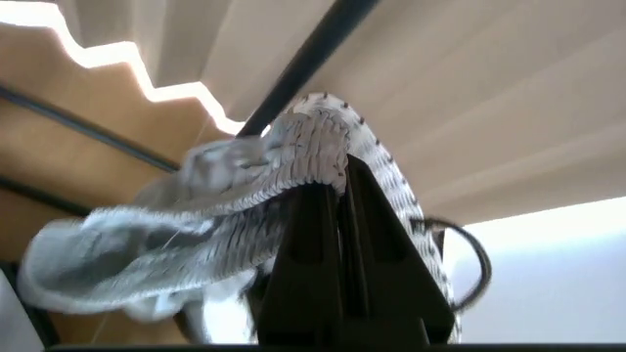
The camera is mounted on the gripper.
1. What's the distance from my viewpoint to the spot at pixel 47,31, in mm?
675mm
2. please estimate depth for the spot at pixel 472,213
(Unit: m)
0.970m
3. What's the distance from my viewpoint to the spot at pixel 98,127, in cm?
69.0cm
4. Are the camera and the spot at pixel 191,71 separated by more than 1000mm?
no
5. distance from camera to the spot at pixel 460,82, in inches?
24.1in
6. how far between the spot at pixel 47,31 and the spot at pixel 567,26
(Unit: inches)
38.4in
